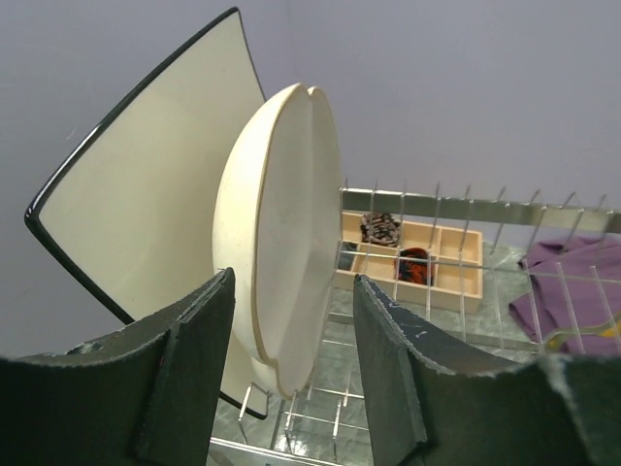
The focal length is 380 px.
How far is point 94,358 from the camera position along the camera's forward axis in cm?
6.6

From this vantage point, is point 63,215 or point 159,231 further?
point 159,231

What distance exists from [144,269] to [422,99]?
606 millimetres

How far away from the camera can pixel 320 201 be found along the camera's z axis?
29.4 cm

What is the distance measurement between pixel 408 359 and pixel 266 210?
0.141 metres

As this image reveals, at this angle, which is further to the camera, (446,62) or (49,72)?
(446,62)

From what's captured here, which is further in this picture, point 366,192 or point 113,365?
point 366,192

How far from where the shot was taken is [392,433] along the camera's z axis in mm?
81

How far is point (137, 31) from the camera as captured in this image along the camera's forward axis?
1.276 feet

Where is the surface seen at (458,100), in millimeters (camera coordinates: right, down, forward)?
(253, -228, 638)

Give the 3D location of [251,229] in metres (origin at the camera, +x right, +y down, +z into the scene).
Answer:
(-0.025, -0.003, 0.167)

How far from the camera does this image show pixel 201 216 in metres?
0.235

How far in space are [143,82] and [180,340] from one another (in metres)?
0.162

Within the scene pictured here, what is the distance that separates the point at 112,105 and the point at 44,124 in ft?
0.238

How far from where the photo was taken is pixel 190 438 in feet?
0.320

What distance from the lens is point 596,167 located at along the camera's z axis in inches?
24.31

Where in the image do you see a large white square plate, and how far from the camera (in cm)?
(146, 184), 19.5 cm

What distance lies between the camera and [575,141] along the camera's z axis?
604mm
